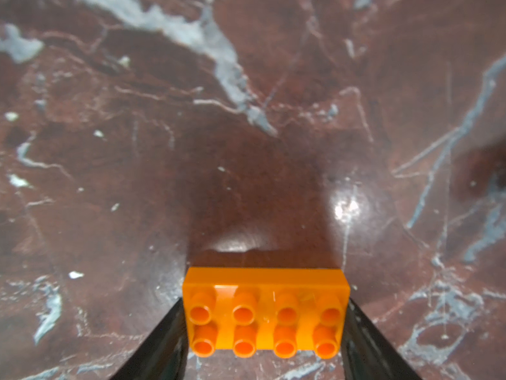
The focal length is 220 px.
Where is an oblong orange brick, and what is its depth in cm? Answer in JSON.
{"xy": [266, 314], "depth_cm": 8.6}
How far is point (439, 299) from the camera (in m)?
0.096
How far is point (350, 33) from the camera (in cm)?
6.5
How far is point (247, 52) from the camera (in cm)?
6.7
